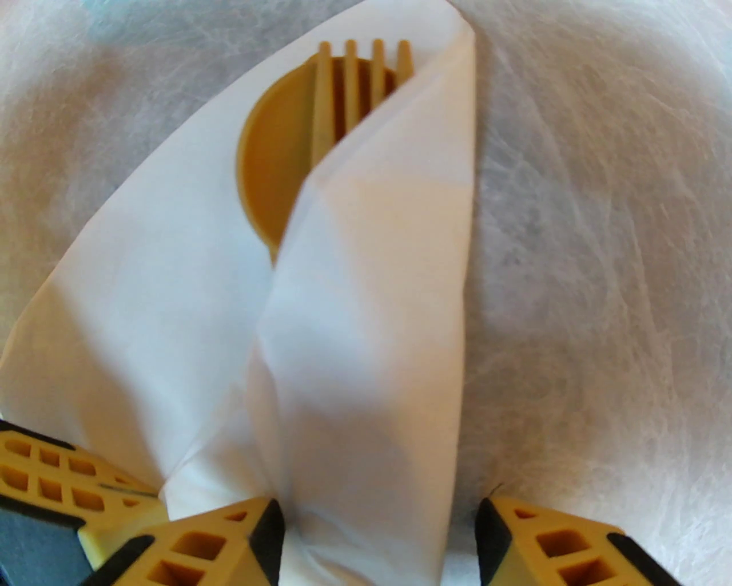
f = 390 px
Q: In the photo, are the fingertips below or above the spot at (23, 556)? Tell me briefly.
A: In the photo, the fingertips are above the spot at (23, 556).
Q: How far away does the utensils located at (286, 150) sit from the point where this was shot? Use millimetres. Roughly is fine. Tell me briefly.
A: I'd say 76 mm.
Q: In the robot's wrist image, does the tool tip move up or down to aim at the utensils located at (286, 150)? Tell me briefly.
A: The answer is up.
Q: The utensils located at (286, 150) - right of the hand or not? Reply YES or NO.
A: NO
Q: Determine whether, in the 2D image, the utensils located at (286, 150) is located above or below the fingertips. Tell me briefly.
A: The utensils located at (286, 150) appears above the fingertips in the 2D image.
